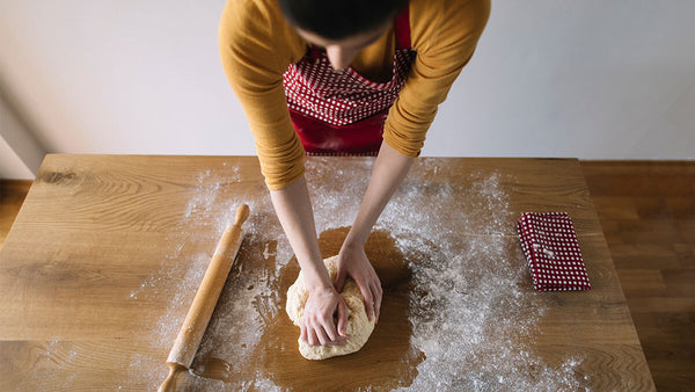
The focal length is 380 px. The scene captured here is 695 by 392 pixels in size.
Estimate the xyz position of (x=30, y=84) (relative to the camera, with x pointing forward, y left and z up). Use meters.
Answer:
(1.87, 1.54, 0.54)

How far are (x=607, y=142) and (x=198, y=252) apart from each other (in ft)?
7.32

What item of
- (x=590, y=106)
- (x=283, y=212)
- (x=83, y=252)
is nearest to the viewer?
(x=283, y=212)

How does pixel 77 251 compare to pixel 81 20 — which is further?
pixel 81 20

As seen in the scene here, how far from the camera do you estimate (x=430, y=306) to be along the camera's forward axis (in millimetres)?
1043

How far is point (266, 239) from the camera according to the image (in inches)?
45.9

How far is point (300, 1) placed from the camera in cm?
43

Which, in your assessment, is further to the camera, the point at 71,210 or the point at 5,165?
the point at 5,165

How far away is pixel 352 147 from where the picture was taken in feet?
4.44

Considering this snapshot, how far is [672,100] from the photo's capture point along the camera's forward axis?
1.94m

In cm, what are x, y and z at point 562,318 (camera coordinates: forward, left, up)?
(103, -57, -33)

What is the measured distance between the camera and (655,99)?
6.33ft

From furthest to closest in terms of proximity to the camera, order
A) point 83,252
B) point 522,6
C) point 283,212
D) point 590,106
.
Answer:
1. point 590,106
2. point 522,6
3. point 83,252
4. point 283,212

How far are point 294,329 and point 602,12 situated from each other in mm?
1689

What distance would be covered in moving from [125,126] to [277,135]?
1.67 meters

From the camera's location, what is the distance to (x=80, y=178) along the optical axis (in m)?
1.30

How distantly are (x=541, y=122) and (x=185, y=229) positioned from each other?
1798 mm

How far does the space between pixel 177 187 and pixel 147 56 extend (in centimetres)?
82

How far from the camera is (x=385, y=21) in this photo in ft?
1.54

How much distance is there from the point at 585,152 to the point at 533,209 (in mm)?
1321

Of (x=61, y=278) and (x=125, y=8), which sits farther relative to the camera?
(x=125, y=8)

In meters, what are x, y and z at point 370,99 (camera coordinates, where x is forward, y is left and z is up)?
(1.03, -0.06, 0.26)

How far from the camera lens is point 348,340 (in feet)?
3.14
